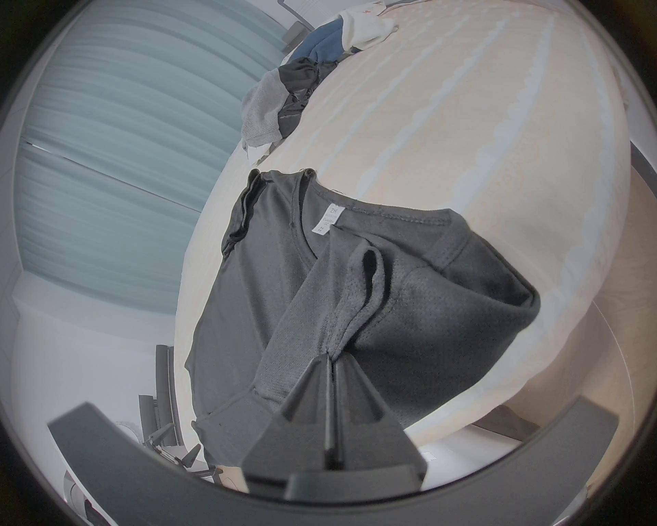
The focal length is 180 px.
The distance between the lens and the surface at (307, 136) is 26 cm.
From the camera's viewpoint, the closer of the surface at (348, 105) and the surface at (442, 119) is the surface at (442, 119).
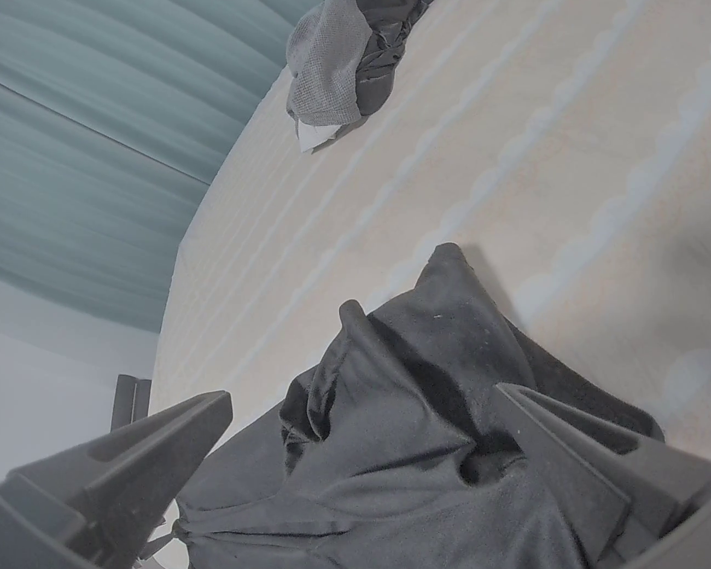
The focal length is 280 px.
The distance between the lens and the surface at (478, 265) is 16 cm.
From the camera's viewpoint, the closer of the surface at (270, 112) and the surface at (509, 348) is the surface at (509, 348).
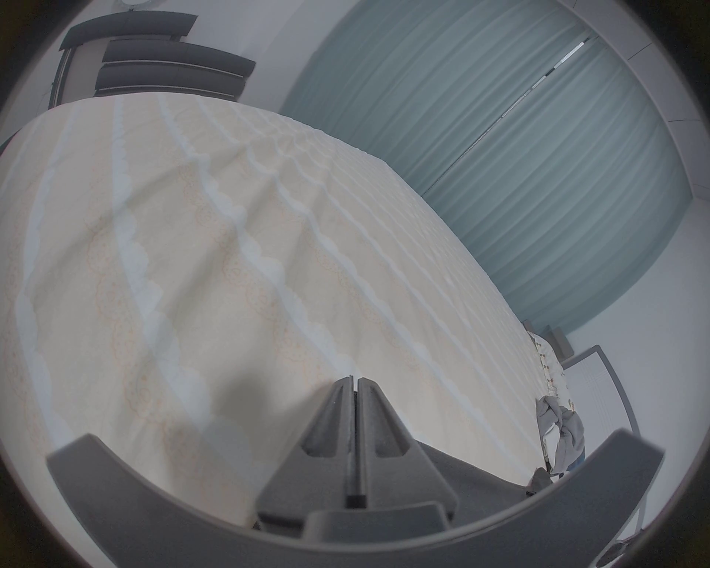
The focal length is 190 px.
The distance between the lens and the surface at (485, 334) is 34 cm.
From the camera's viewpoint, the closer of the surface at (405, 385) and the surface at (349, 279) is the surface at (405, 385).
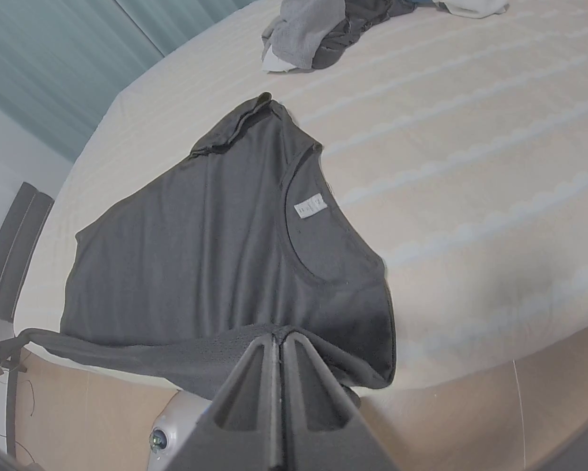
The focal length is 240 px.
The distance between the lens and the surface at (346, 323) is 21 cm.
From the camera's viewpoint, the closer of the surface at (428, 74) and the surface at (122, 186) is the surface at (428, 74).
